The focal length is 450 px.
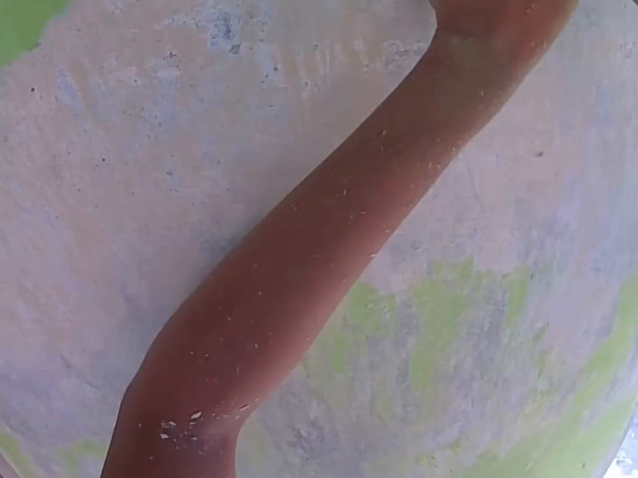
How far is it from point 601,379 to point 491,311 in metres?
0.279

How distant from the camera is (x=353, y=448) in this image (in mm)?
374

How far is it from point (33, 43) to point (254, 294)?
7.23 inches

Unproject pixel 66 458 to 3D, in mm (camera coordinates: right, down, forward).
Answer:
(-210, 182, 293)

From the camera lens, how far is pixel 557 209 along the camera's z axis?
0.338 metres

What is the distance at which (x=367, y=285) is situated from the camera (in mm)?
311

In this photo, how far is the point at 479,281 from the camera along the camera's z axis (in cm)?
34.2

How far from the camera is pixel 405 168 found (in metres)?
0.206

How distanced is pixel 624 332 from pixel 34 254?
611 millimetres

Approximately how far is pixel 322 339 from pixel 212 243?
11.1 centimetres

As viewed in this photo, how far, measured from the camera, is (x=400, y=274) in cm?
31.5

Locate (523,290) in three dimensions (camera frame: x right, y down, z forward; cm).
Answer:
(18.1, 4.5, 36.2)

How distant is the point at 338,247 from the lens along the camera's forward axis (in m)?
0.208

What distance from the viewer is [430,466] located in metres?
0.425

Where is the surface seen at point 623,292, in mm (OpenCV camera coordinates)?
(350, 59, 419)

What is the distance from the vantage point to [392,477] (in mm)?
413
